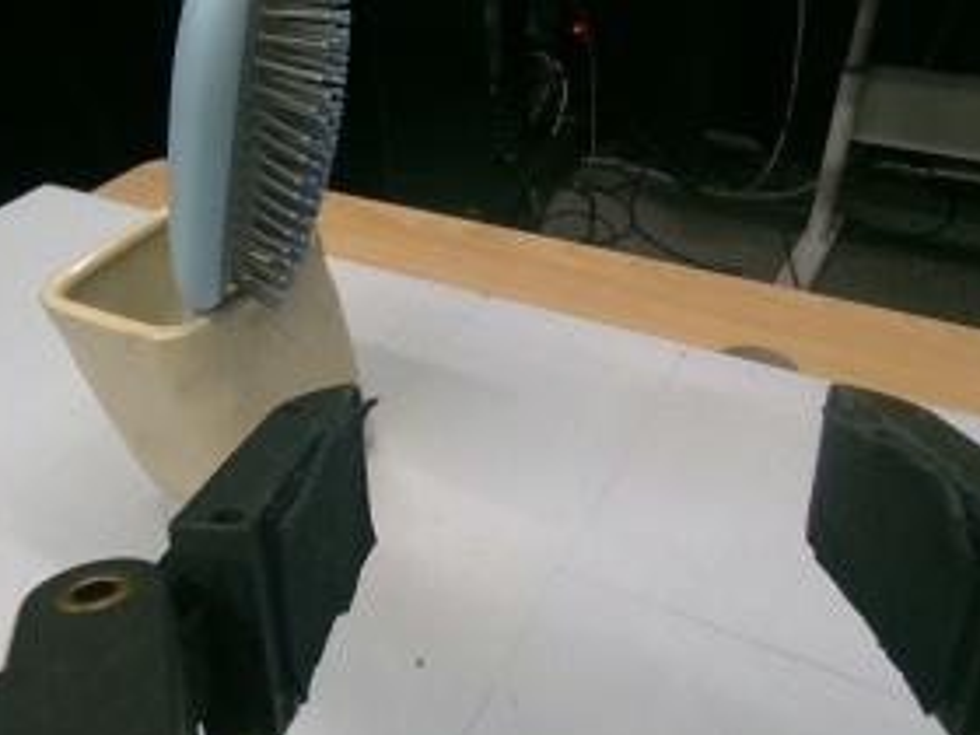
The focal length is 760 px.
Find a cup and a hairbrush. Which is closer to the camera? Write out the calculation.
Cup: at (183, 376), depth ≈ 25.1 cm
Hairbrush: at (250, 141), depth ≈ 20.3 cm
Comparison: 20.3 < 25.1
Answer: hairbrush
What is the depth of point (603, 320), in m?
0.44
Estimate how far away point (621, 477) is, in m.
0.33
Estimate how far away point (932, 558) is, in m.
0.08
